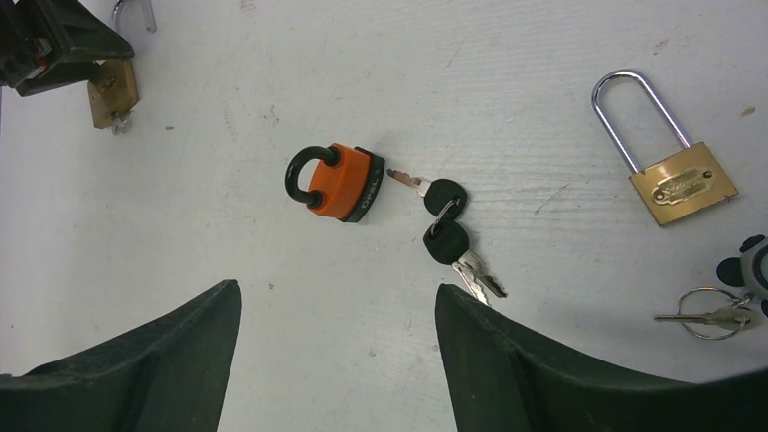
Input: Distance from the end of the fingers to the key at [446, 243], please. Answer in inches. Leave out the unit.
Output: 4
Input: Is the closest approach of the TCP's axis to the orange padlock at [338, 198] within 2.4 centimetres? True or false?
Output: false
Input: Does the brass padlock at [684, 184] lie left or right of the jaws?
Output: right
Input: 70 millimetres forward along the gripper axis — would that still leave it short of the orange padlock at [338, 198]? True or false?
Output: true
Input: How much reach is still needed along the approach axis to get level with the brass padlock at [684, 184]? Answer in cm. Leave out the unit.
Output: 5
